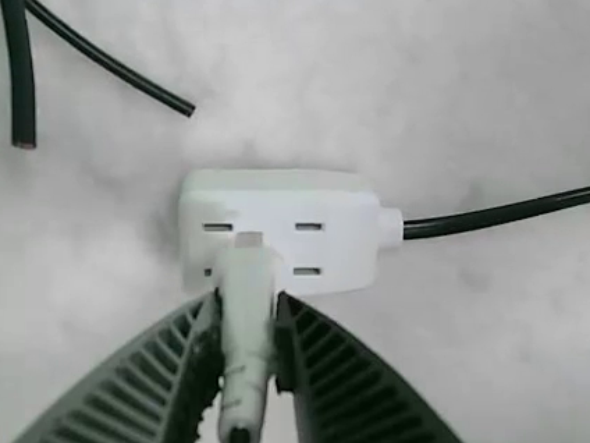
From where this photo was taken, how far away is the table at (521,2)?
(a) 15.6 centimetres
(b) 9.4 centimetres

(a)

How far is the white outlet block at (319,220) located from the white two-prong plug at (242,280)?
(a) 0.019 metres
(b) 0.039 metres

(b)

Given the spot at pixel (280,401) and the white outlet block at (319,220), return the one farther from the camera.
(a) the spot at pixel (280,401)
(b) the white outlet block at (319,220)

(a)

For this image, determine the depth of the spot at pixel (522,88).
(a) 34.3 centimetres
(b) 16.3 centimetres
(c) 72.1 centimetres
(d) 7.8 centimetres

(b)

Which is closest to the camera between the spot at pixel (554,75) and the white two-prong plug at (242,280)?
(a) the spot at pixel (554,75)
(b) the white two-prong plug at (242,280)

(b)

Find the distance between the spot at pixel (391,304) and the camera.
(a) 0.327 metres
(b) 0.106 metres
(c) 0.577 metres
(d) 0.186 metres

(d)

